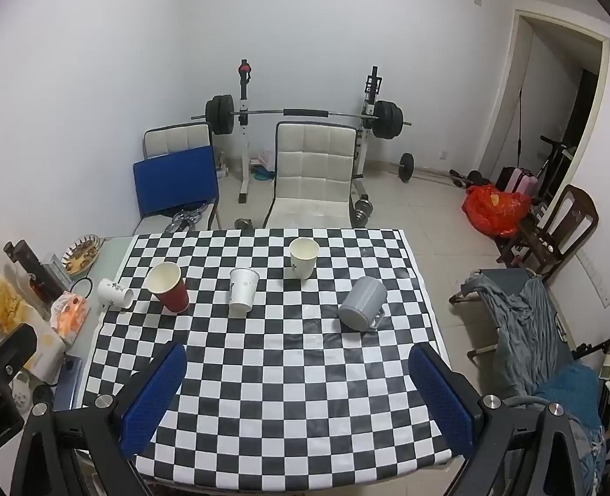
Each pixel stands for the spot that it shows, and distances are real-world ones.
Straight-line distance, the spot at pixel (505,169) to the spot at pixel (460,264)?
1.82 meters

farther from camera: the spot at pixel (336,130) or the spot at pixel (484,249)?
the spot at pixel (484,249)

Which lies at a shorter distance from the camera: the spot at pixel (518,344) or the spot at pixel (178,236)?
the spot at pixel (178,236)

Estimate the distance from the camera to the spot at pixel (460,264).
1.79 meters

